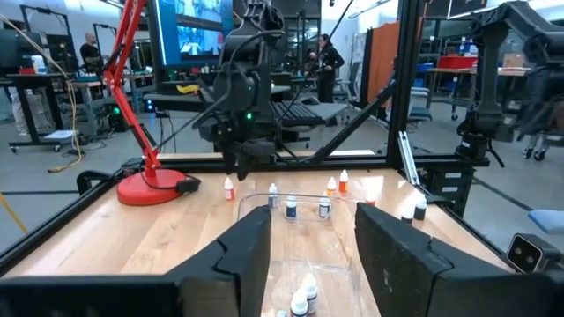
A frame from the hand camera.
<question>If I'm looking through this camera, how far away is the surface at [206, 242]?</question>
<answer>About 46.4 centimeters.</answer>
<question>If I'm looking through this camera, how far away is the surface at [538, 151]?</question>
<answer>About 317.9 centimeters.</answer>
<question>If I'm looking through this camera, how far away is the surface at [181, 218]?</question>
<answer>About 53.1 centimeters.</answer>
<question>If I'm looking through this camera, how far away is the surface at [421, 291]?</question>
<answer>About 6.2 centimeters.</answer>
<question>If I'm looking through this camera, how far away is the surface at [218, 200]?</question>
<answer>About 60.4 centimeters.</answer>
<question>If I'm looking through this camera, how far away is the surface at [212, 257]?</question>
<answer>About 6.5 centimeters.</answer>
